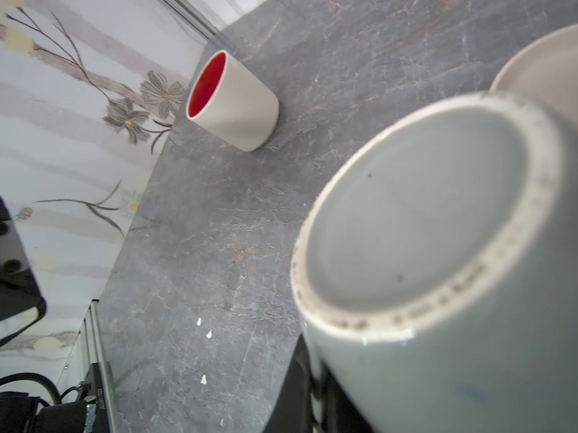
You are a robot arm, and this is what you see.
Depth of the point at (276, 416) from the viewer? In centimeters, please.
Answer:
6.3 centimeters.
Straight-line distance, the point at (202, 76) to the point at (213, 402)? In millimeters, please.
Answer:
343 millimeters.
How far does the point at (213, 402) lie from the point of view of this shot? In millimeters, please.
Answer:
260 millimeters.
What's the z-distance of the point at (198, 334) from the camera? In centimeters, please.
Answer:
31.1 centimeters.
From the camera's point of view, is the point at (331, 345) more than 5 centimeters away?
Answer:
Yes.
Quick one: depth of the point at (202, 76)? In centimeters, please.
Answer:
31.7 centimeters.
